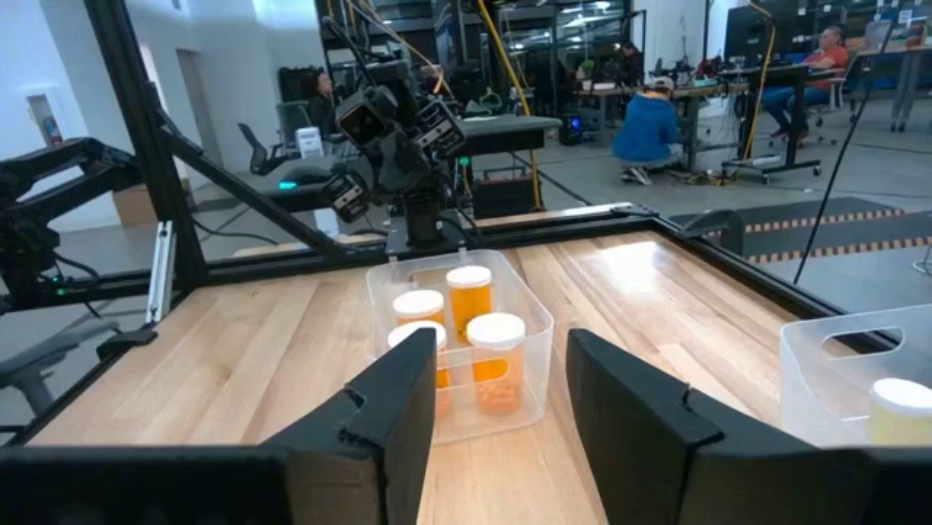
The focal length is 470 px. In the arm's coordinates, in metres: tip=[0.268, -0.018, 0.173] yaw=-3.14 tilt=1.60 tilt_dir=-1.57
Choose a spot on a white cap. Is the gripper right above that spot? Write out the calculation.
White cap: pixel (497, 328)
Going straight down, the gripper lands: below the image
Offset right in the image: about 0.003 m
Offset up in the image: about 0.222 m
Image right, in the arm's axes = (cos(yaw), sin(yaw)) = (cos(-3.14), sin(-3.14)) = (-1.000, -0.002)
Image up, in the arm's axes = (-sin(yaw), cos(yaw)) = (0.002, -1.000)
Move = offset right * image right + offset up * image up = 0.003 * (-1.000, -0.002) + 0.222 * (0.002, -1.000) = (-0.003, -0.222) m
New position = tip + move = (0.268, -0.018) + (-0.003, -0.222) = (0.265, -0.240) m
Distance to move = sqrt((-0.003)^2 + (-0.222)^2) = 0.222 m
Lined up (within 0.02 m)? 0.222 >= 0.02, so no
